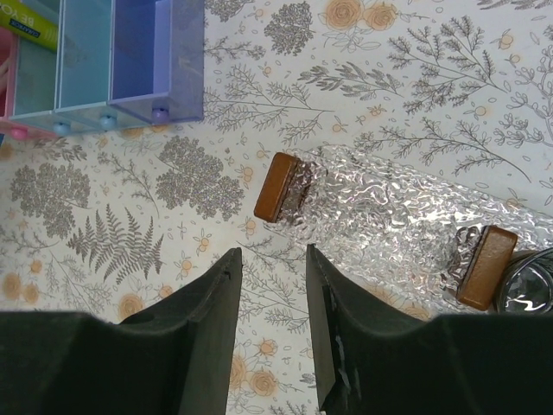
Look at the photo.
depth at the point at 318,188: 35.8 cm
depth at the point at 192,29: 38.4 cm
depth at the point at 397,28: 34.4 cm
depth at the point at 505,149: 30.7 cm
